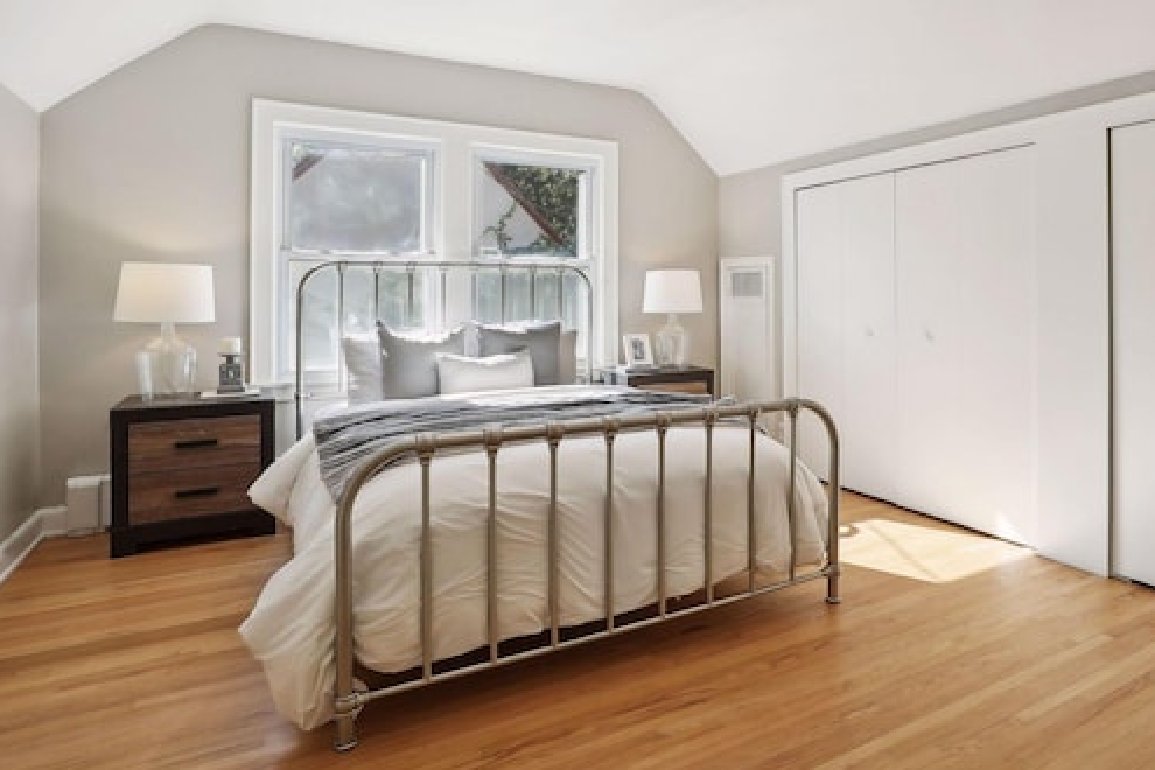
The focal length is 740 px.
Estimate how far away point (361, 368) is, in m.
3.57
